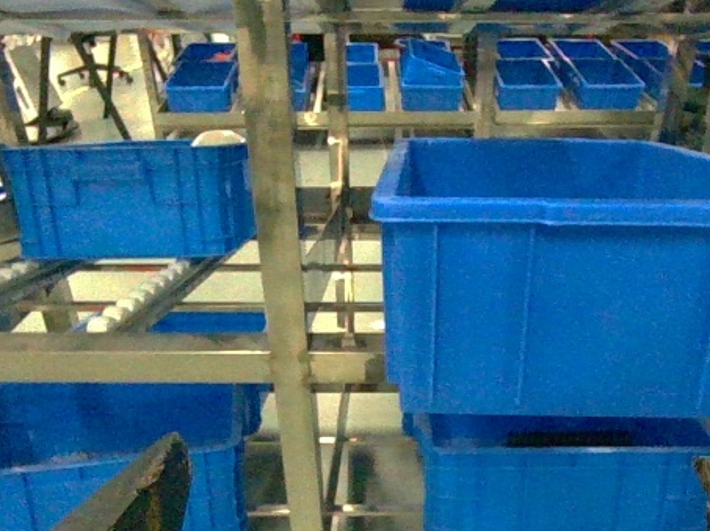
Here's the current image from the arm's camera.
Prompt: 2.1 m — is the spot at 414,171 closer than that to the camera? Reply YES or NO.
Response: YES

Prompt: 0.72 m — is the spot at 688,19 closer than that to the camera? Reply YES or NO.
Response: NO

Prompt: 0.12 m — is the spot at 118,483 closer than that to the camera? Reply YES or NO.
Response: YES

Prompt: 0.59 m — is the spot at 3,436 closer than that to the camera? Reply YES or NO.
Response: NO

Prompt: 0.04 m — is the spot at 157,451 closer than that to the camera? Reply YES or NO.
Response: NO

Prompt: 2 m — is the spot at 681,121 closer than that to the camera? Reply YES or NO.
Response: YES

